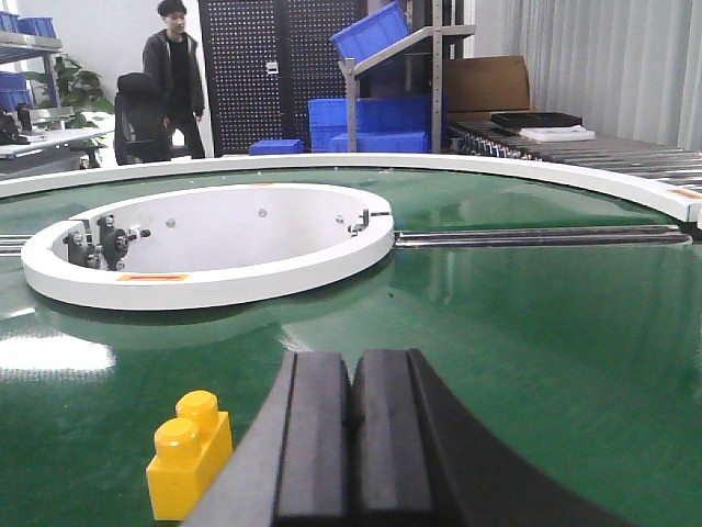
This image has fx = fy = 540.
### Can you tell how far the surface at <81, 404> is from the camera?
0.460 meters

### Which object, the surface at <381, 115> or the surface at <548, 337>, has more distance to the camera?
the surface at <381, 115>

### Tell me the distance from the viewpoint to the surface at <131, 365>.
0.523 meters

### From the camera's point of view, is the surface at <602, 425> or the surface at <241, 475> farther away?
the surface at <602, 425>

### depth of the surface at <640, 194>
1.047 meters

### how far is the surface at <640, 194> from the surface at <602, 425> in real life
0.773 meters

